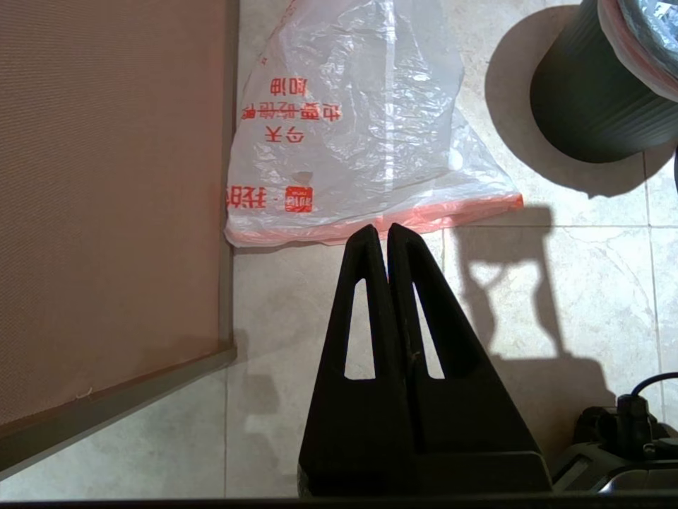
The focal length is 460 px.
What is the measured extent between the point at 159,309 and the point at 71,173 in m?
0.163

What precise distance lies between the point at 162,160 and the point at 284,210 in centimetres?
19.8

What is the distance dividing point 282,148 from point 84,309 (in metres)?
0.344

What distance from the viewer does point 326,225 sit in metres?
0.612

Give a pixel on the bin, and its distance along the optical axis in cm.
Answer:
[595, 106], 55.7 cm

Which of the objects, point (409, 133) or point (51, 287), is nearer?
point (51, 287)

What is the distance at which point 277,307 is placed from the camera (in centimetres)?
65.4

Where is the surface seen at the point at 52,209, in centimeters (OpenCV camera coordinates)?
(-16.3, -2.6, 26.3)

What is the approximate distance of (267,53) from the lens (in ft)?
1.897

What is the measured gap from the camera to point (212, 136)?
56.9 cm

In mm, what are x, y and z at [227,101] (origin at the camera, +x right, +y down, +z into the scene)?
(-153, -209, 634)

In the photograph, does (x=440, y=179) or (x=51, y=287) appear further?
(x=440, y=179)

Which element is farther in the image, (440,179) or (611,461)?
(440,179)

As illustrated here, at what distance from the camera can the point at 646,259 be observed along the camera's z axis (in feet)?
2.195

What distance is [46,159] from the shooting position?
0.257 meters

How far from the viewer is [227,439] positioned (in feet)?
2.073

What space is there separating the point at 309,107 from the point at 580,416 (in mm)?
550

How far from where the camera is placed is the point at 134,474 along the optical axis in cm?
62.4
